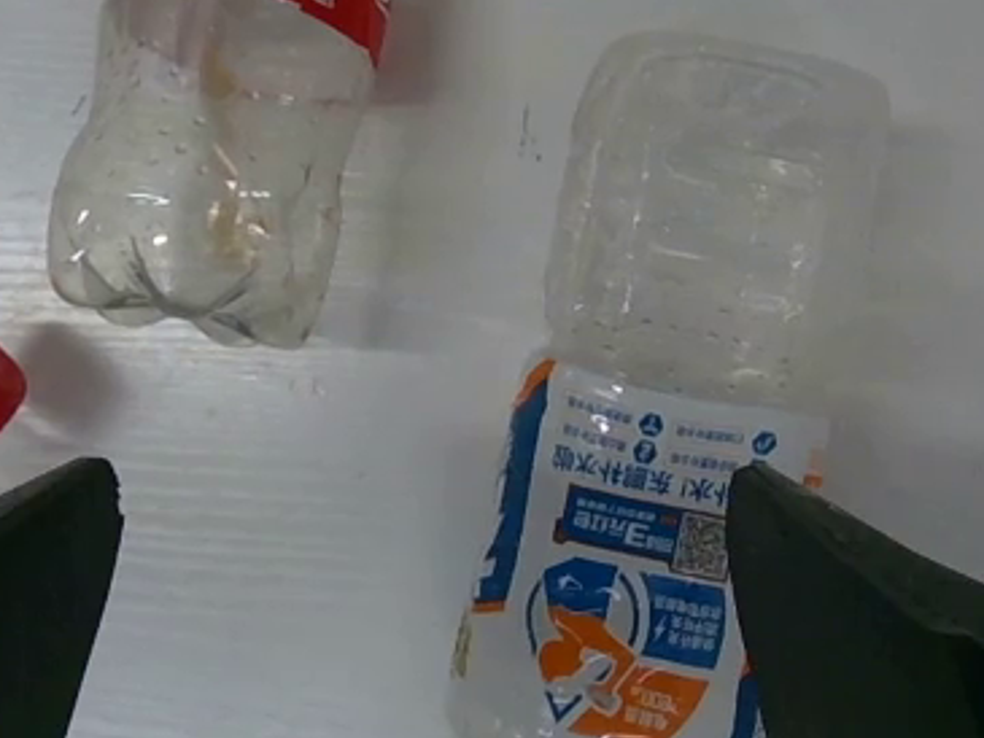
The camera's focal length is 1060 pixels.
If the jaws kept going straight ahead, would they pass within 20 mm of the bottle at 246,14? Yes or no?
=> No
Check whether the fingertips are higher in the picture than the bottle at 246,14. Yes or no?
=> No
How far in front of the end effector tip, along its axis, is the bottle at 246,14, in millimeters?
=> 105
